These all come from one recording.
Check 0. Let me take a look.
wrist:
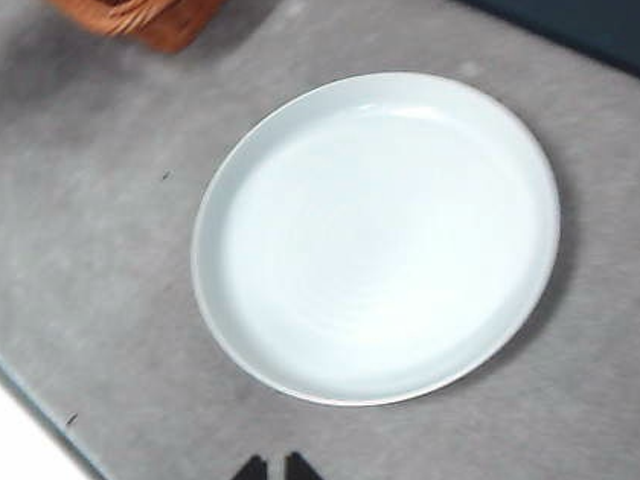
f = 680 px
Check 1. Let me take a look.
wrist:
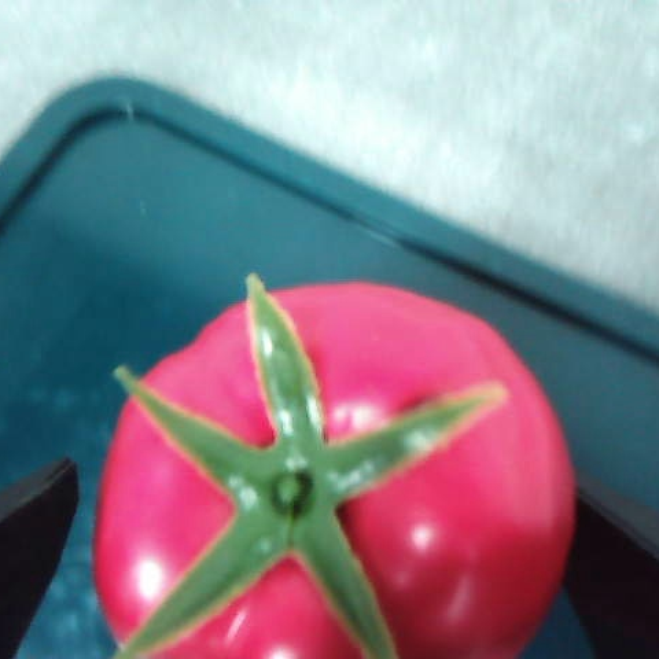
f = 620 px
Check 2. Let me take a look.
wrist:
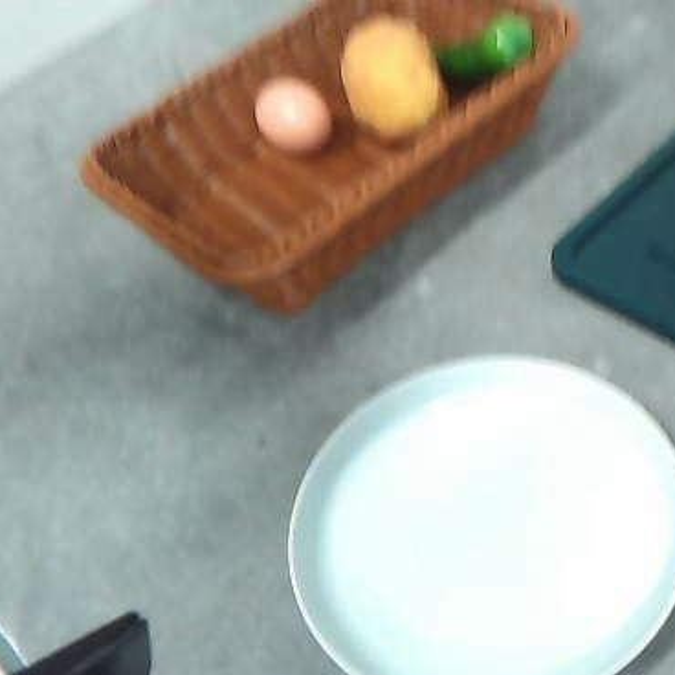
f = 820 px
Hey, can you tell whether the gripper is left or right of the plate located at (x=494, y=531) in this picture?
left

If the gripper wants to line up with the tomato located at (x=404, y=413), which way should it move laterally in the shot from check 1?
right

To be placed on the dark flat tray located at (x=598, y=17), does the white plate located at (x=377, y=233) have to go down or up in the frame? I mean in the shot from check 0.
up

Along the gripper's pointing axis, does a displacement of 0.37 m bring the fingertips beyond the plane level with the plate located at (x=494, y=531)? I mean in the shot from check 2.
yep

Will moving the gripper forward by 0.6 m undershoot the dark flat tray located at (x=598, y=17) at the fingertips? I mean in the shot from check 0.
nope

